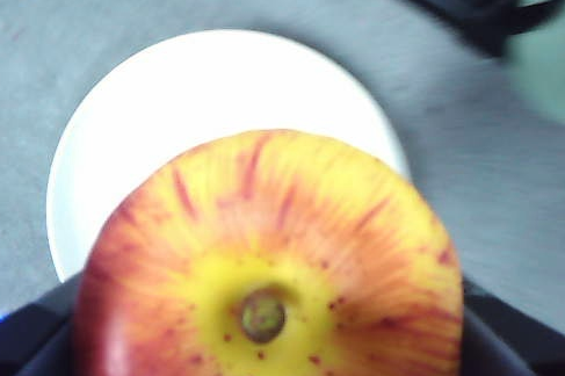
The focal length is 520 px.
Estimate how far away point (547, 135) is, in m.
0.31
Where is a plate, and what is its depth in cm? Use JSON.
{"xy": [214, 108], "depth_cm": 31.5}
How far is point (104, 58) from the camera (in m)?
0.33
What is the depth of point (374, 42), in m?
0.32
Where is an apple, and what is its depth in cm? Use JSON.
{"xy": [270, 289], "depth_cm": 8.7}
